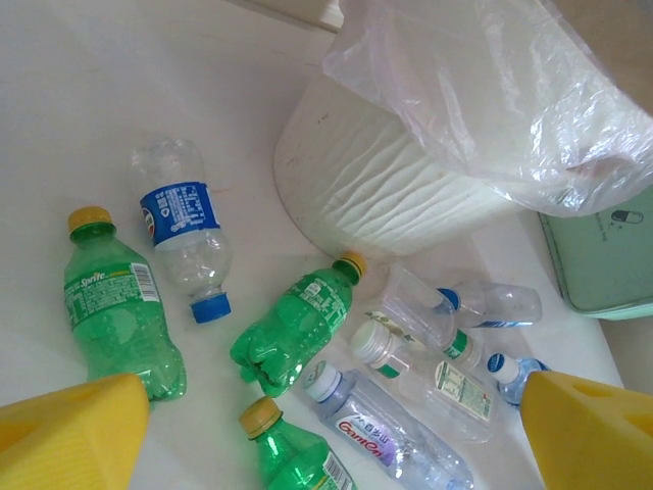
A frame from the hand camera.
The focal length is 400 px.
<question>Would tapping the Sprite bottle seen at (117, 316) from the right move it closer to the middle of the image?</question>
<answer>no</answer>
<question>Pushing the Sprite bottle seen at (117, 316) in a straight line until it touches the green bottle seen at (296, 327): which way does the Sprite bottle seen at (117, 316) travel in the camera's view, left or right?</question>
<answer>right</answer>
